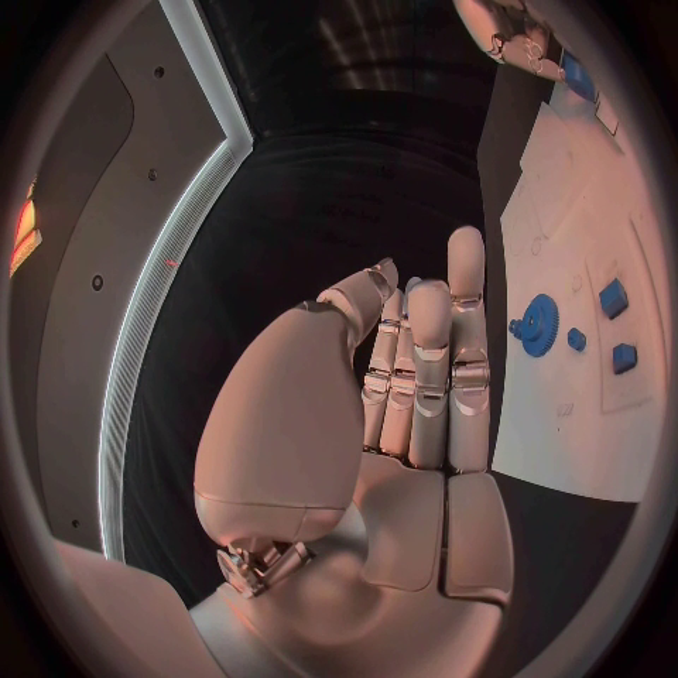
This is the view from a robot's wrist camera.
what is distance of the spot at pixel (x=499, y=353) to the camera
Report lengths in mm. about 261 mm
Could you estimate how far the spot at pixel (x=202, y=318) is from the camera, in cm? about 83.0 cm
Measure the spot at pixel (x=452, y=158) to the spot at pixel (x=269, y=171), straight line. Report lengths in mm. about 1117 mm
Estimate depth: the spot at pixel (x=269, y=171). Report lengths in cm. about 100.3 cm
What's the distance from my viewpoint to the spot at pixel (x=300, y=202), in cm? about 85.5 cm
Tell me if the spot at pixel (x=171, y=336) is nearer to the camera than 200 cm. yes
